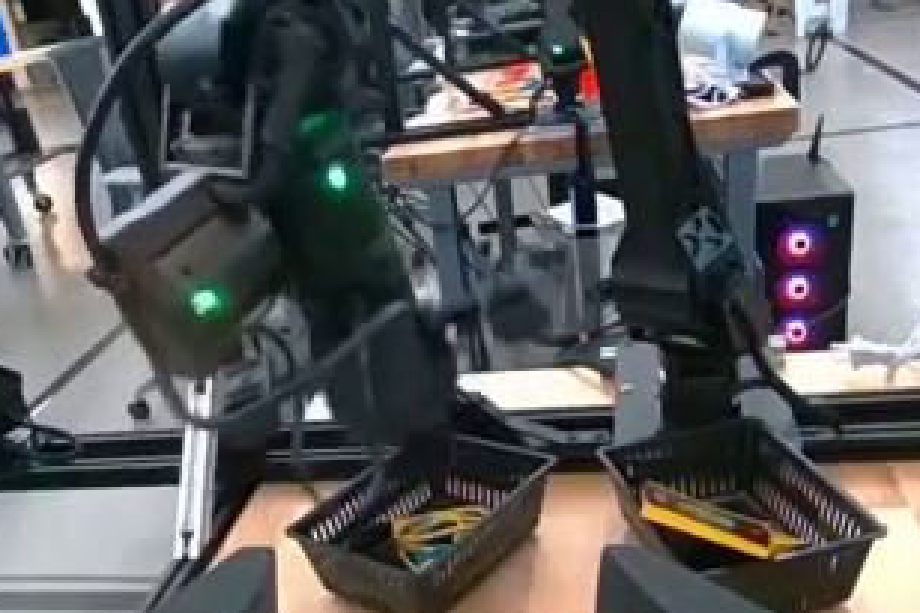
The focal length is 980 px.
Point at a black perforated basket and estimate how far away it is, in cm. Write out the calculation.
Location: (730, 464)
Opposite edges: (629, 443), (862, 570)
Size in the image = sqrt((862 - 629)^2 + (570 - 443)^2) = 265 px
True size ≈ 16.8 cm
Distance from the camera = focal length * true size / size in the image = 980 * 16.8 / 265 = 62.1 cm
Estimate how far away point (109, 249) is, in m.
0.404
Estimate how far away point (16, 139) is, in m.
5.219
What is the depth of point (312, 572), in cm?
67.6
